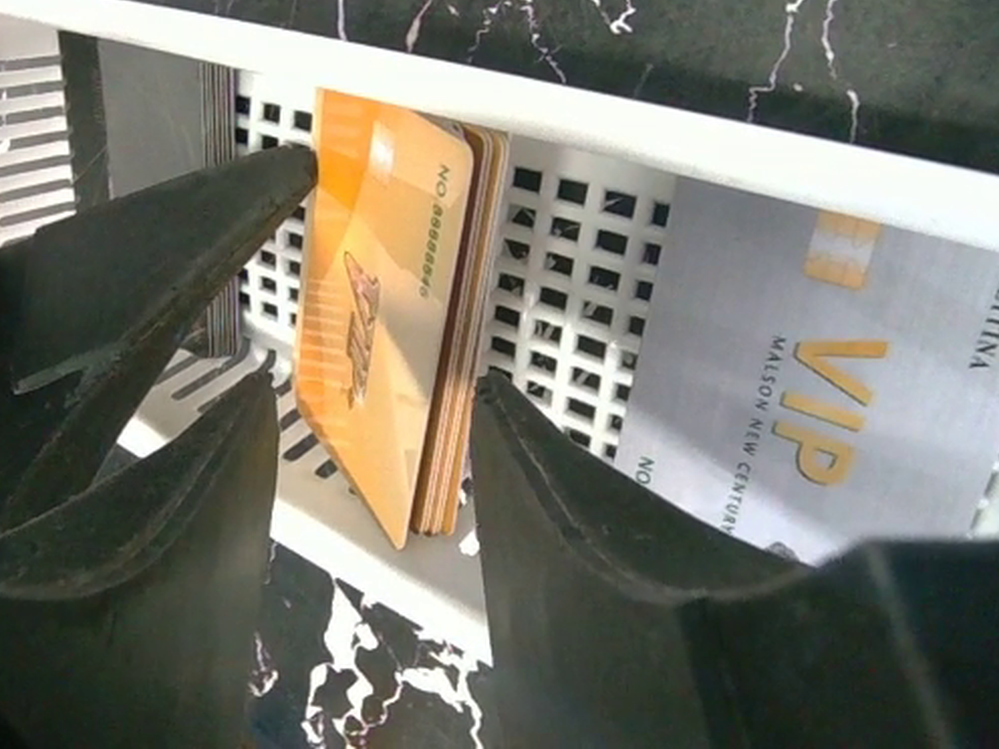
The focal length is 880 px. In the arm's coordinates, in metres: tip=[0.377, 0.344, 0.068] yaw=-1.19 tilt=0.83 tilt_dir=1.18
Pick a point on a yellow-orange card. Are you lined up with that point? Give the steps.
Yellow-orange card: at (389, 204)
Spot straight below the gripper: (438, 347)
Error right in the image: about -0.016 m
Error up in the image: about 0.025 m
Image right, in the arm's axes = (cos(yaw), sin(yaw)) = (cos(-1.19), sin(-1.19)) = (0.372, -0.928)
Image up, in the arm's axes = (-sin(yaw), cos(yaw)) = (0.928, 0.372)
Move = error right * image right + error up * image up = -0.016 * (0.372, -0.928) + 0.025 * (0.928, 0.372) = (0.017, 0.024) m
Goal = tip + move = (0.377, 0.344) + (0.017, 0.024) = (0.394, 0.368) m
Length of the move = sqrt(0.017^2 + 0.024^2) = 0.029 m
Lined up (within 0.02 m)? 0.029 >= 0.02, so no
